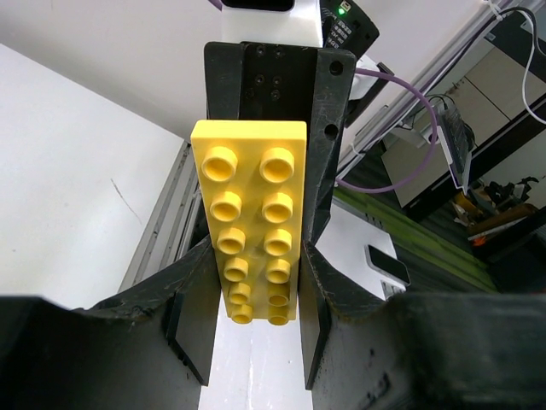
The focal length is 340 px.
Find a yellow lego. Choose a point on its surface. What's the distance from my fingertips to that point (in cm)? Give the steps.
Where the fingertips would meet: pixel (259, 245), depth ≈ 14.9 cm
Yellow lego: pixel (251, 161), depth ≈ 10.2 cm
Forward = object depth − fingertip depth = 10.2 − 14.9 = -4.7 cm
Right of the fingertips ≈ -0.1 cm
Down from the fingertips ≈ -3.1 cm
Total distance = √(forward² + right² + down²) = √((-4.7)² + (-0.1)² + (-3.1)²) = 5.6 cm
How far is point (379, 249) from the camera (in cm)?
91.0
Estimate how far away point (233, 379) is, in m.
0.474
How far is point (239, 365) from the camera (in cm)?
49.3
